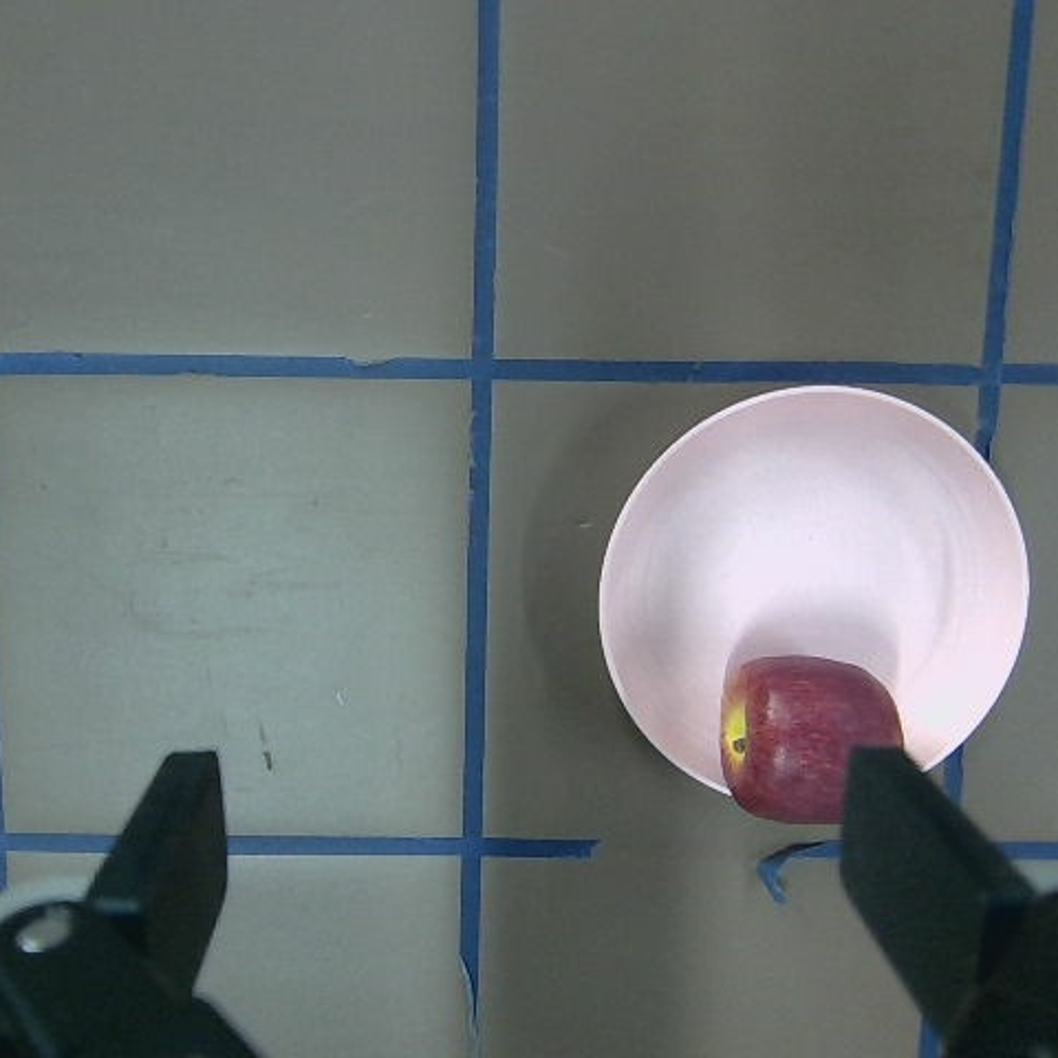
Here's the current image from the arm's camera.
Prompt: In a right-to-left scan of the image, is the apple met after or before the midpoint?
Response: before

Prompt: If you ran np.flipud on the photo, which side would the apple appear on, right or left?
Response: right

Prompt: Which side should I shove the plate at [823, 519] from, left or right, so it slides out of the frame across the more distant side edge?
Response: right

